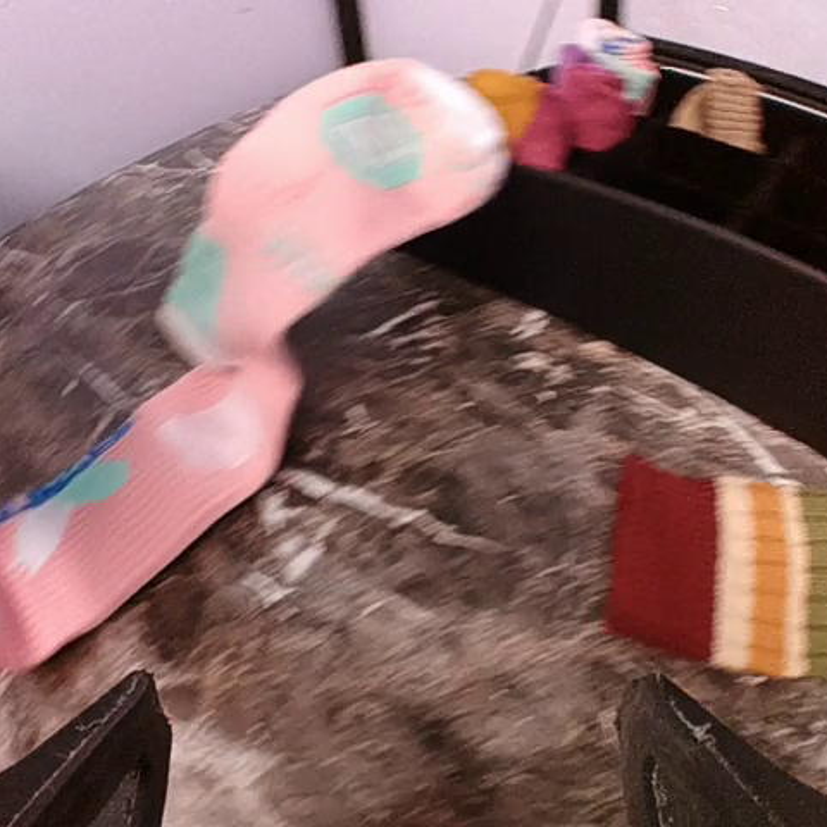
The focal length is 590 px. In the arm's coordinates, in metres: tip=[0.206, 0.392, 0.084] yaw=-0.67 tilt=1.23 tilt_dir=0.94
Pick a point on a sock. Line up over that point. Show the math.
Sock: at (30, 576)
Spot straight below the gripper: (424, 781)
Error right in the image: about -0.153 m
Error up in the image: about 0.064 m
Image right, in the arm's axes = (cos(yaw), sin(yaw)) = (cos(-0.67), sin(-0.67)) = (0.784, -0.621)
Image up, in the arm's axes = (-sin(yaw), cos(yaw)) = (0.621, 0.784)
Move = error right * image right + error up * image up = -0.153 * (0.784, -0.621) + 0.064 * (0.621, 0.784) = (-0.080, 0.145) m
Goal = tip + move = (0.206, 0.392) + (-0.080, 0.145) = (0.126, 0.537) m
Distance to move = sqrt((-0.080)^2 + 0.145^2) = 0.166 m
Lined up to begin with (within 0.02 m)? 0.166 >= 0.02, so no
